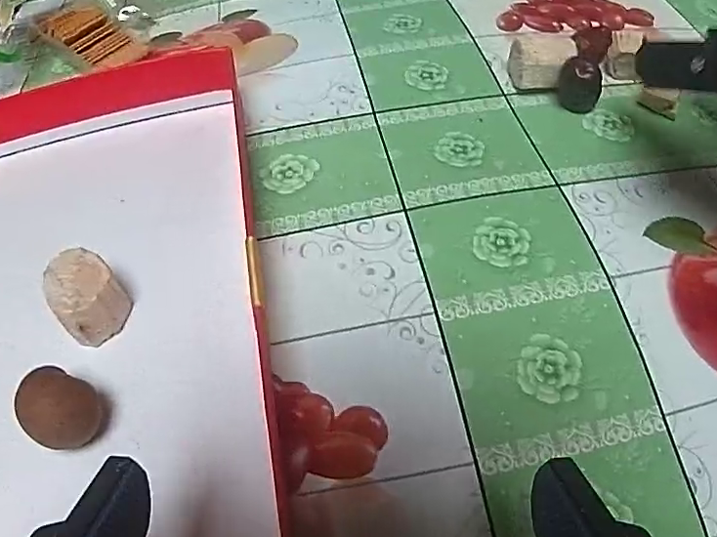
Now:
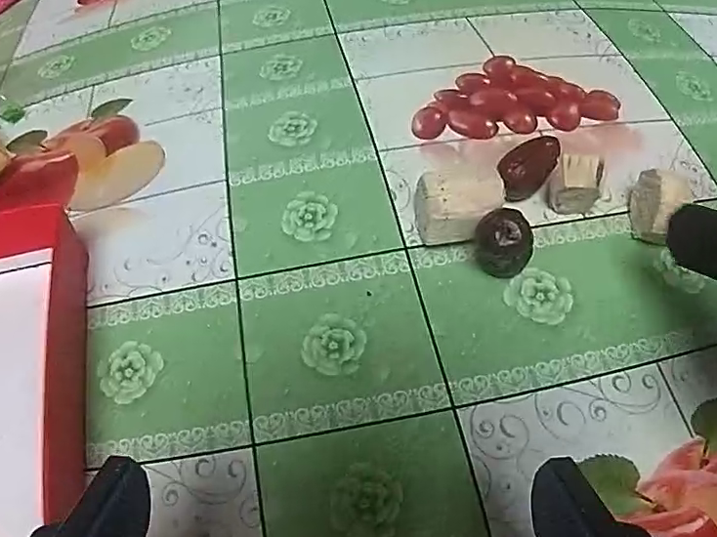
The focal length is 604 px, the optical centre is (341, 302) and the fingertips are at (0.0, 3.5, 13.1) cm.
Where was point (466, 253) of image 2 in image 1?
[550, 98]
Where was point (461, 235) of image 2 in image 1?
[547, 81]
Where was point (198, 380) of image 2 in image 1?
[351, 174]
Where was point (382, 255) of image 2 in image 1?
[487, 98]
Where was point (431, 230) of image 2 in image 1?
[524, 76]
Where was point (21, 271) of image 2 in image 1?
[190, 112]
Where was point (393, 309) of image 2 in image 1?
[501, 129]
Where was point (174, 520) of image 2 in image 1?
[341, 264]
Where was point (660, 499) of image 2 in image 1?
out of view
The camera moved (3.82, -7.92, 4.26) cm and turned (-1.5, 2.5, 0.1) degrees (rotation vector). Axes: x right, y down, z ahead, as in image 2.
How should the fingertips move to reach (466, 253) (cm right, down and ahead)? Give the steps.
Match in image 1: (550, 98)
Lens distortion: too large to triangulate
Depth ≈ 20.0 cm
Right of the camera = (x - centre x) × depth / focal length = (466 - 341) × 20.0 / 604 = 4.1 cm
Down from the camera = (y - centre y) × depth / focal length = (253 - 302) × 20.0 / 604 = -1.6 cm
Offset = (right, down, depth) - fingertips = (4.1, -1.6, 20.0) - (0.0, 3.5, 13.1) = (4.1, -5.1, 6.9) cm
If I closed now, would that point be between the fingertips? no
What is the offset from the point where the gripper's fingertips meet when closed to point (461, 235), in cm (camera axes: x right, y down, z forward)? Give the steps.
Match in image 1: (547, 81)
Lens distortion: too large to triangulate
Depth ≈ 19.2 cm
Right of the camera = (x - centre x) × depth / focal length = (461 - 341) × 19.2 / 604 = 3.8 cm
Down from the camera = (y - centre y) × depth / focal length = (235 - 302) × 19.2 / 604 = -2.1 cm
Offset = (right, down, depth) - fingertips = (3.8, -2.1, 19.2) - (0.0, 3.5, 13.1) = (3.8, -5.6, 6.1) cm
If I closed now, would that point be between the fingertips? no
